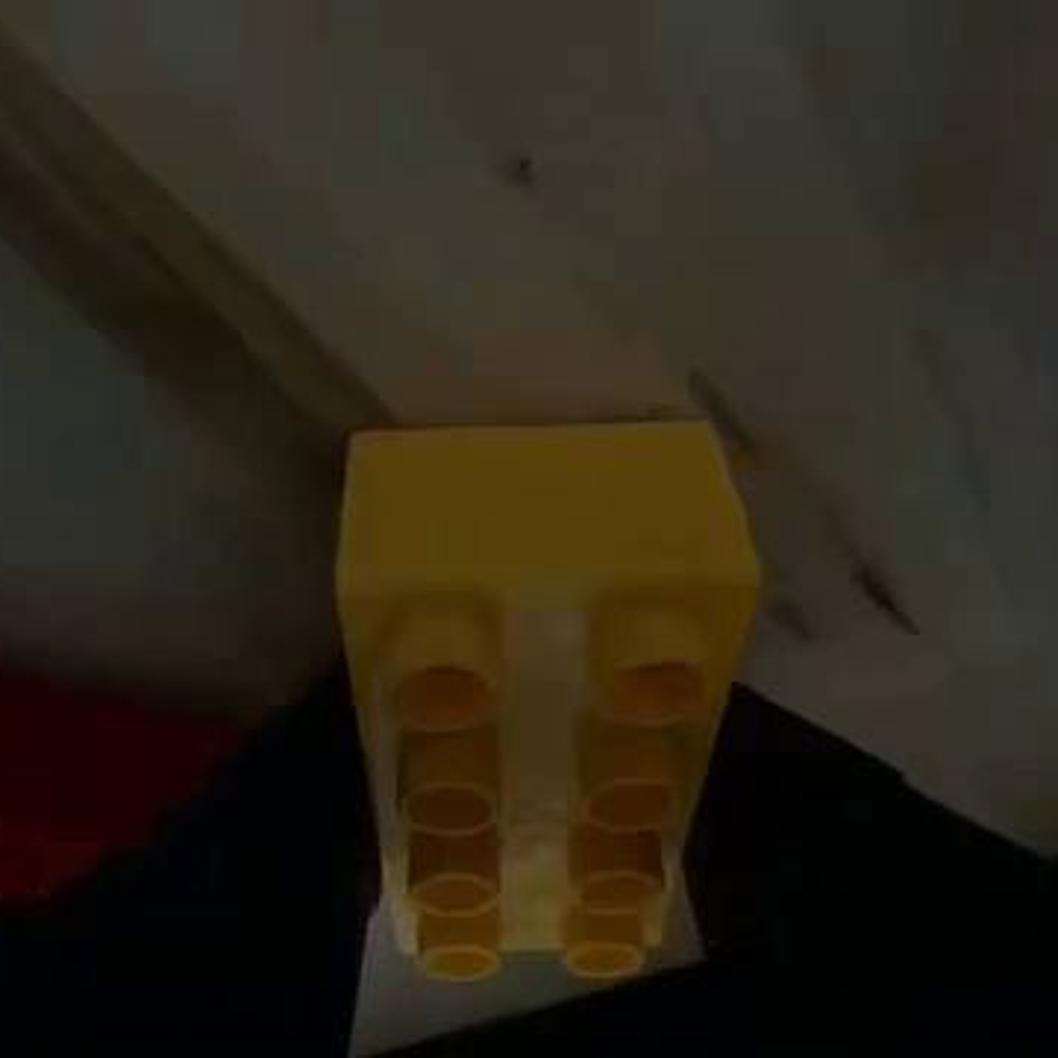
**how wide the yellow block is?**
about 3.1 centimeters

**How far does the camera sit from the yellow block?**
about 7.2 centimeters

